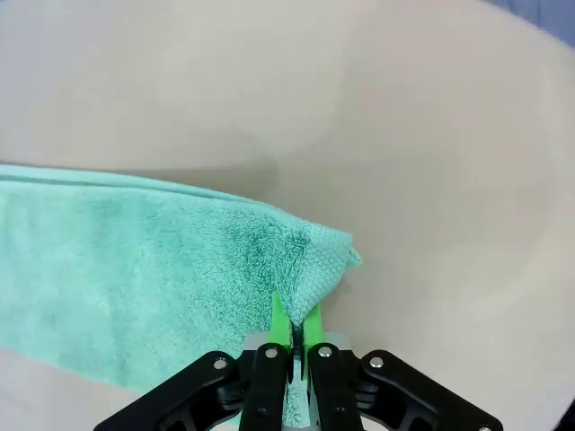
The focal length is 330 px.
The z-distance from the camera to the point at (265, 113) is 17.7cm.
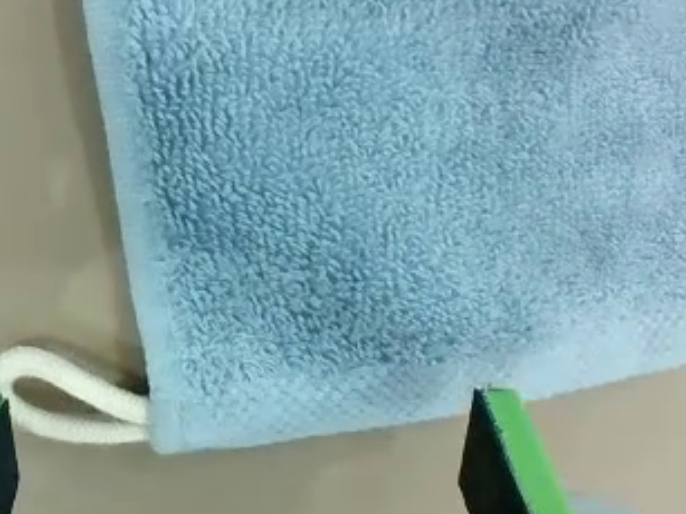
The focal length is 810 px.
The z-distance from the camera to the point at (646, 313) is 17.1cm.
